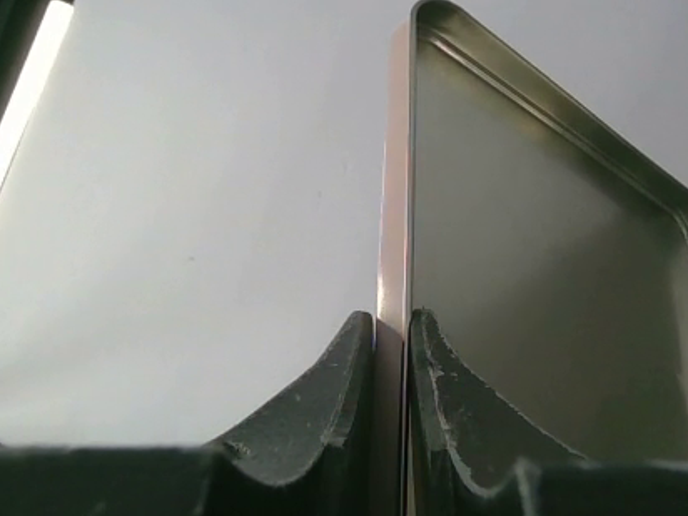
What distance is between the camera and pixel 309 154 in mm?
789

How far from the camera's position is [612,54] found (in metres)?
0.680

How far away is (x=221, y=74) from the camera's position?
0.800 m

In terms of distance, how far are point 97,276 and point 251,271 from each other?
21.4cm

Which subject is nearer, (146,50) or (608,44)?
(608,44)

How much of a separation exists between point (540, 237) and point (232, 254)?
2.197 ft

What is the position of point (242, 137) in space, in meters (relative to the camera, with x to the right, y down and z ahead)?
(-0.121, -0.147, 0.806)

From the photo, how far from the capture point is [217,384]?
0.869 m

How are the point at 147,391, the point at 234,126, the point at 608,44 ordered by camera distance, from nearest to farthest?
the point at 608,44
the point at 234,126
the point at 147,391

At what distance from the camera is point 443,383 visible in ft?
0.321

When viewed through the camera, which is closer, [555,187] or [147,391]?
[555,187]

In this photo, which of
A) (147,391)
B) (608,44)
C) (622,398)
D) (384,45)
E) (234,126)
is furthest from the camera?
(147,391)

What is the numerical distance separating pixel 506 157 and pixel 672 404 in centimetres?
10.3

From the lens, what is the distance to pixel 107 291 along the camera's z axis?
2.915 feet

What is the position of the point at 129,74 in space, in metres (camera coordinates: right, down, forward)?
(-0.265, -0.229, 0.831)

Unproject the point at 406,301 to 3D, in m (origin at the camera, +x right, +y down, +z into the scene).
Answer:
(0.013, 0.009, 0.132)

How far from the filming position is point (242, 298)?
840 mm

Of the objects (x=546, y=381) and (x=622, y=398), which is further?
(x=622, y=398)

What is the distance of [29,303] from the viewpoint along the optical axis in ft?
3.034

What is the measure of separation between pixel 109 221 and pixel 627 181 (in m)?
0.750

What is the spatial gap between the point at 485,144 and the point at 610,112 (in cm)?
57.0

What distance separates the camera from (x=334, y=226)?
79.5 centimetres

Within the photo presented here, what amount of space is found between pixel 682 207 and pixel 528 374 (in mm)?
136
